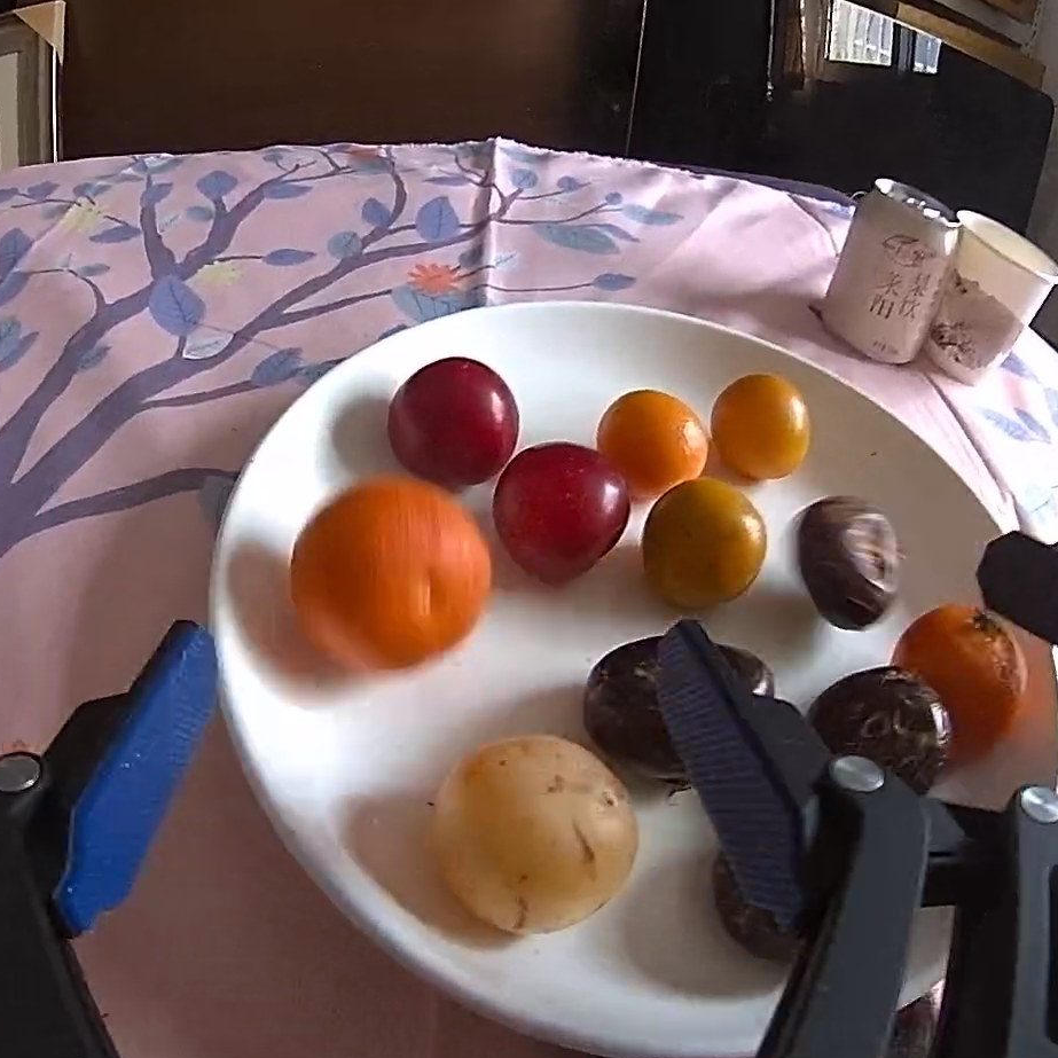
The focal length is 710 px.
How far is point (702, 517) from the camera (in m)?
0.18
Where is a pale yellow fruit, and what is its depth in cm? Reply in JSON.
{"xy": [532, 833], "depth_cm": 11.4}
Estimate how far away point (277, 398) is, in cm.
26.6
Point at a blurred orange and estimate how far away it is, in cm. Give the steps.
Position in the image: (393, 574)
Endpoints: (288, 587), (490, 558)
Size in the image = √((490 − 288)² + (587 − 558)²) = 204 px
Real size ≈ 4.7 cm
Depth = focal length × real size ÷ size in the image = 710 × 4.7 ÷ 204 = 16.4 cm
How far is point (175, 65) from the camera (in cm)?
86.9
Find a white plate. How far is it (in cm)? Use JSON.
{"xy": [319, 785], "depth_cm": 13.1}
